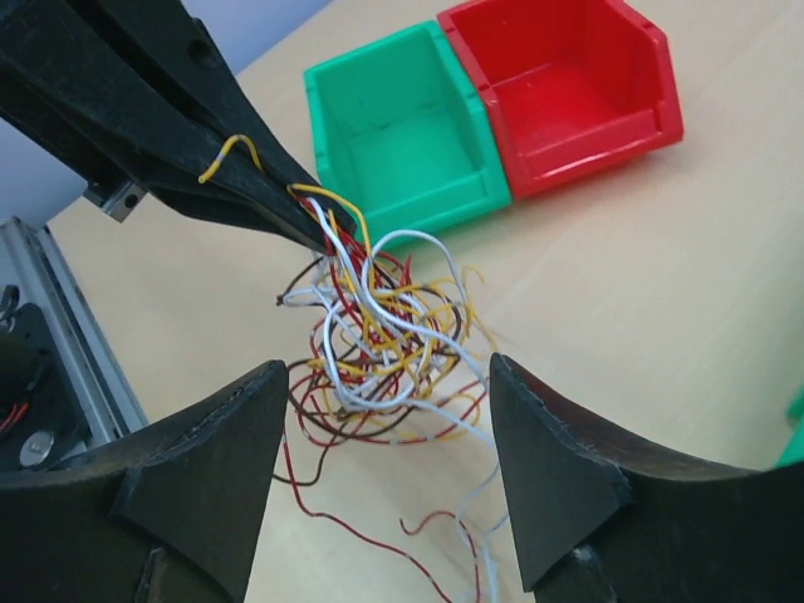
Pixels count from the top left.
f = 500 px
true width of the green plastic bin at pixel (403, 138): 11.7 cm
